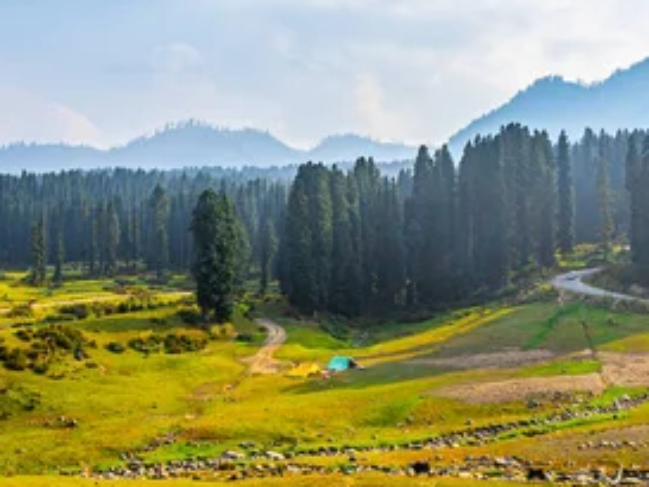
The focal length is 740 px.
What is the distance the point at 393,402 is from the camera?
64.5m

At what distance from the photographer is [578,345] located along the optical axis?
8130 centimetres

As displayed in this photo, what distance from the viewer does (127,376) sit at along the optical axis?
73366 mm

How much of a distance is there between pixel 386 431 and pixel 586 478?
18.4 metres

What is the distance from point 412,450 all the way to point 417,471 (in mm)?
7461

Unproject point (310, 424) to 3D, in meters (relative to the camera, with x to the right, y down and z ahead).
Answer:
(-1.34, 13.72, 59.31)

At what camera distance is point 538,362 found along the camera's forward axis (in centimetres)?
7633

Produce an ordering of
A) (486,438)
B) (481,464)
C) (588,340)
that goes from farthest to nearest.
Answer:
(588,340), (486,438), (481,464)

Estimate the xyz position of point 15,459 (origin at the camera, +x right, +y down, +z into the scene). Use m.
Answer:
(-20.57, 14.19, 49.36)

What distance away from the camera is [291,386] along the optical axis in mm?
73981

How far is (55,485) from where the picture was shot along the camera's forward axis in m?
37.4

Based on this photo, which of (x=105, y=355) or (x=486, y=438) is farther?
(x=105, y=355)

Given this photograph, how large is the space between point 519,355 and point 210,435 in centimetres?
3709

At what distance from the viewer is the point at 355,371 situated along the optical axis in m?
77.6

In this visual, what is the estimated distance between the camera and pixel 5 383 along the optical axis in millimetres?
64261

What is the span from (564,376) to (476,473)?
29.0 m

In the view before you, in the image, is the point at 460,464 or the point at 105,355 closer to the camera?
the point at 460,464

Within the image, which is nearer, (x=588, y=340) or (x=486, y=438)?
(x=486, y=438)

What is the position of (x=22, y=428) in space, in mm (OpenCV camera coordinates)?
(-23594, 14280, 57728)

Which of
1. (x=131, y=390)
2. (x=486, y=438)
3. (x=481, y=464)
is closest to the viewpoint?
(x=481, y=464)

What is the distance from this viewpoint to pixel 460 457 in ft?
161

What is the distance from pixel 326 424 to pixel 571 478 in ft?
70.1

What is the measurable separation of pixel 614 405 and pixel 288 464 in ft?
92.9
